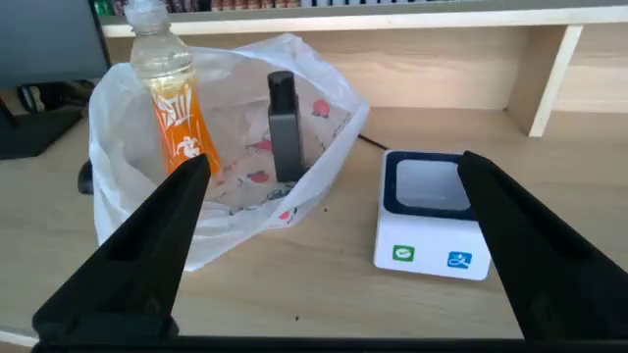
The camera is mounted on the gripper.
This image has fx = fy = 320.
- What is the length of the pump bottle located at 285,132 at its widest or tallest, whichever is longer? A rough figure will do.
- The true length of the pump bottle located at 285,132, not its pixel size, is 14 cm.
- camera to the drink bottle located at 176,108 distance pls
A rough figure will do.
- The estimated depth of the drink bottle located at 176,108 from the camera is 36 cm.
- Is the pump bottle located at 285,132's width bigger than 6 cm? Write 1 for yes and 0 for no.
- 0
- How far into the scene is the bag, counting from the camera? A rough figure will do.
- The photo places the bag at a depth of 39 cm.
